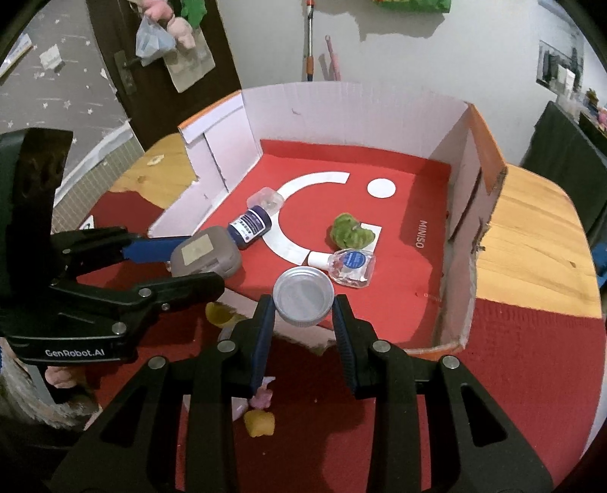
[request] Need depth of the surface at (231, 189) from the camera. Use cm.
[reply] 29.8
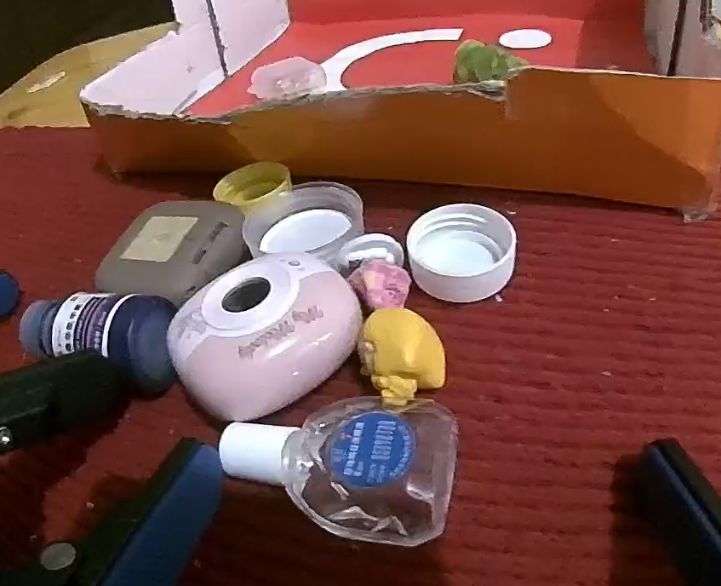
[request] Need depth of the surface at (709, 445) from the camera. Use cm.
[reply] 10.3
